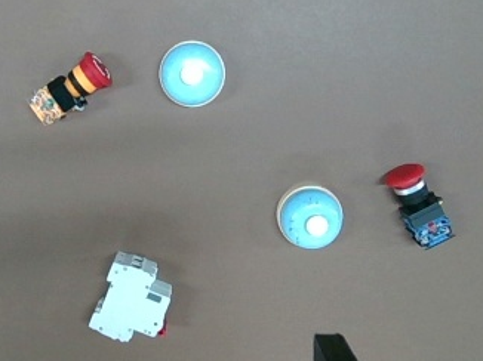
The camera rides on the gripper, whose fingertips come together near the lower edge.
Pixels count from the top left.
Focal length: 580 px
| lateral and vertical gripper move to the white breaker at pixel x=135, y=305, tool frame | 3.2 centimetres to the left, then 14.9 centimetres down |
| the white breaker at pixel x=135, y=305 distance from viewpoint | 56.0 centimetres |
